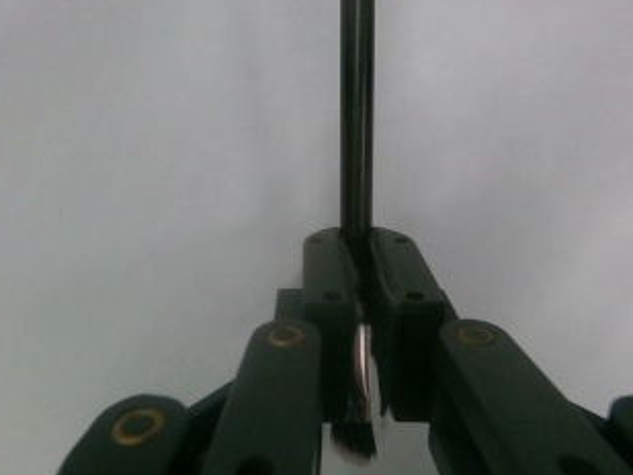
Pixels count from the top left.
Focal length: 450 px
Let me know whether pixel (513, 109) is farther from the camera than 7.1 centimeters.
Yep.
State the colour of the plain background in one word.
Grey
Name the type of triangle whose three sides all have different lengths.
A scalene triangle
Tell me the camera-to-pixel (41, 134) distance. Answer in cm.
It's about 11.9 centimeters away.
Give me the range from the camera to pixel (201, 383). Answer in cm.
Approximately 12.2 centimeters.
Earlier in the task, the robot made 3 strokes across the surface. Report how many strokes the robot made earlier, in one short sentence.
The robot made 3 strokes earlier.
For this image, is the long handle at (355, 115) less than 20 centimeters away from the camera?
Yep.
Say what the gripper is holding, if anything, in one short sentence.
The gripper is holding a brush with a long black handle.
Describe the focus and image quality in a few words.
Slightly soft and grainy
